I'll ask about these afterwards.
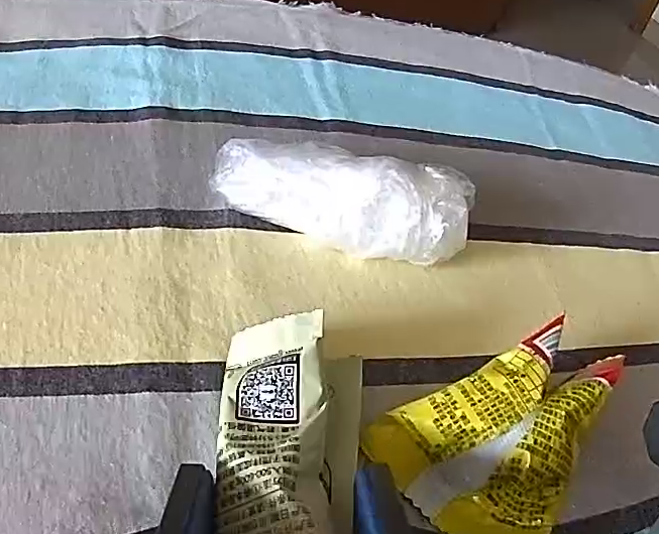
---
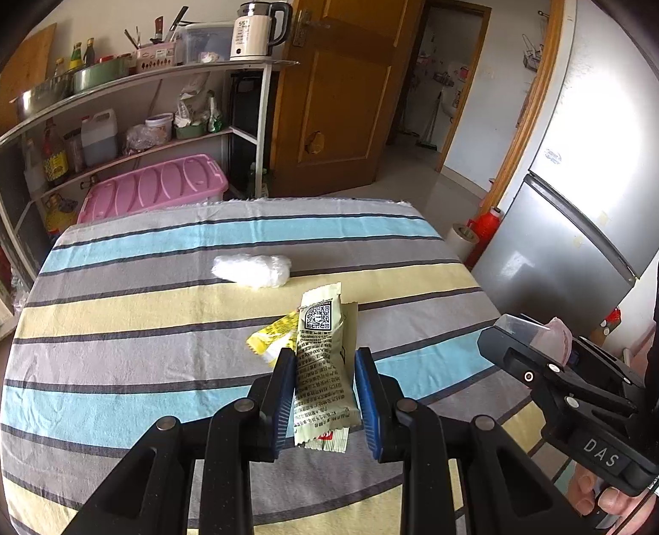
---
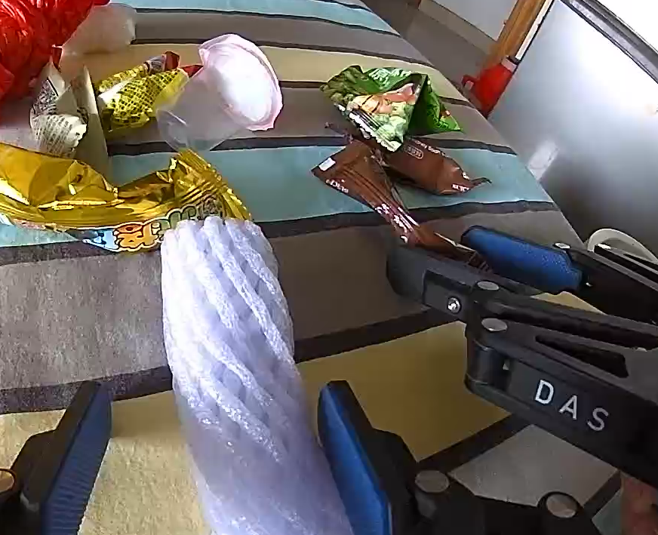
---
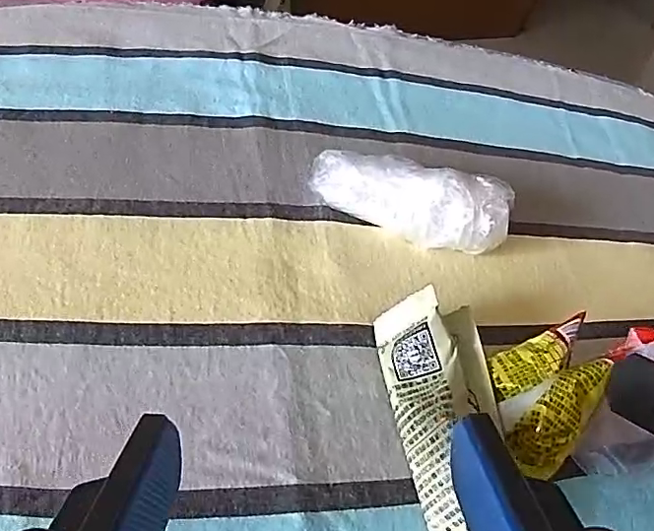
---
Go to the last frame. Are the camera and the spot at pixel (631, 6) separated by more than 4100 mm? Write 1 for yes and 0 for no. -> 0
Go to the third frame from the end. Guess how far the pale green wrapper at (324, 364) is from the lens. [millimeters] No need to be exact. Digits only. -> 110
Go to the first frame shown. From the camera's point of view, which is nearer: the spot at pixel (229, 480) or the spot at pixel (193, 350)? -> spot at pixel (229, 480)
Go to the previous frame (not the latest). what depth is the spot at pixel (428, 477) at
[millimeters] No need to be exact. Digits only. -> 82
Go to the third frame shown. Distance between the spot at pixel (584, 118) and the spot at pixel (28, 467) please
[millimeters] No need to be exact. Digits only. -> 865
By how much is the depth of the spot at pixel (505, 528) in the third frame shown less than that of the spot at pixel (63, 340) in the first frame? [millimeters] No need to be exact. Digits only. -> 66
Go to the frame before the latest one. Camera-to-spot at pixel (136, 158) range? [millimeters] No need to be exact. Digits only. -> 175
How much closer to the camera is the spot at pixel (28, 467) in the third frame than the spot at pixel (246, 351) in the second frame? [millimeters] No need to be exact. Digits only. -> 123
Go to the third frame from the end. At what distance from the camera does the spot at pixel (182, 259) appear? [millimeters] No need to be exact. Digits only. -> 250
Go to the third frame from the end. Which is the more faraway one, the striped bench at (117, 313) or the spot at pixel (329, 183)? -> spot at pixel (329, 183)
